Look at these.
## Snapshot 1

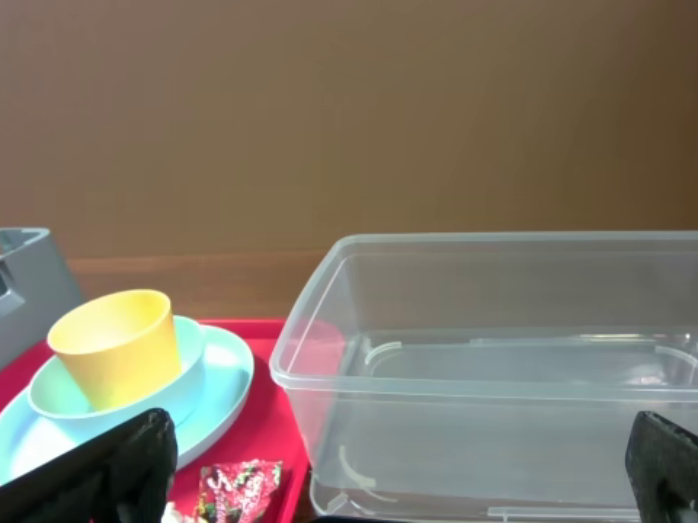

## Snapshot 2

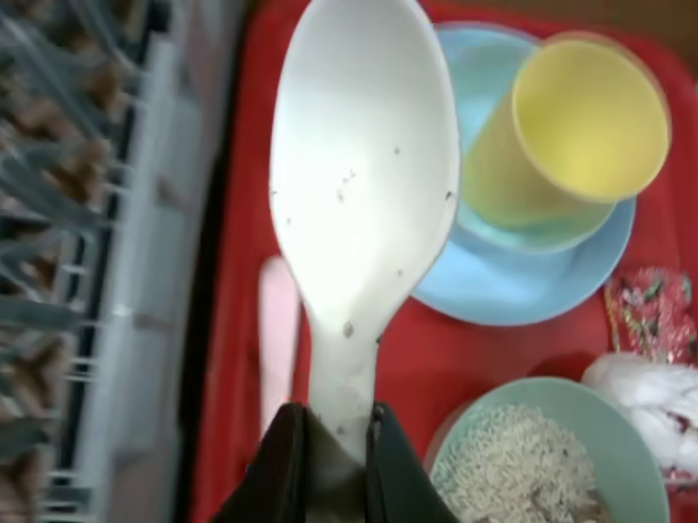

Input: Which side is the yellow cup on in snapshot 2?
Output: Right
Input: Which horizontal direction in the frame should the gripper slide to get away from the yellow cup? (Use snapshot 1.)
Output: Right
